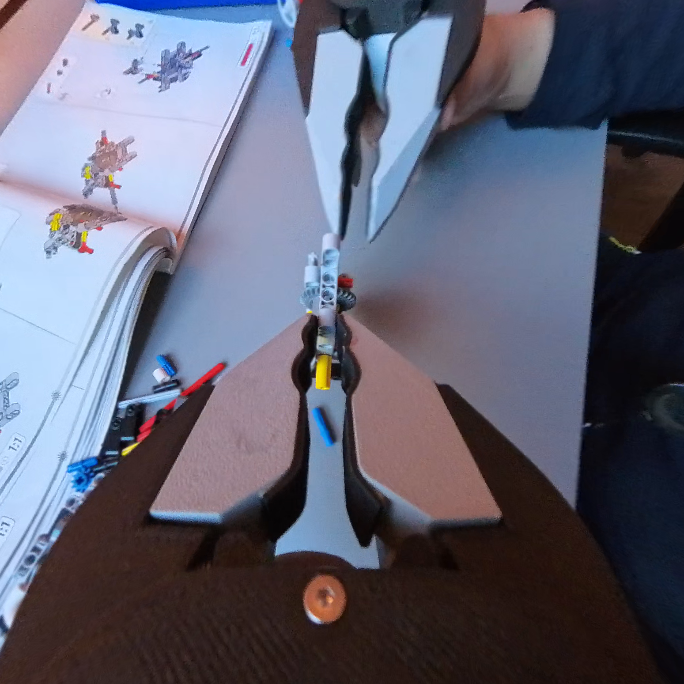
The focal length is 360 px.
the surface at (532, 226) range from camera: 27 cm
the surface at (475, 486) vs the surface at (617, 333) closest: The surface at (475, 486)
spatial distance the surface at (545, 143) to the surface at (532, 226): 8 cm
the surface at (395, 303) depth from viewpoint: 25 cm
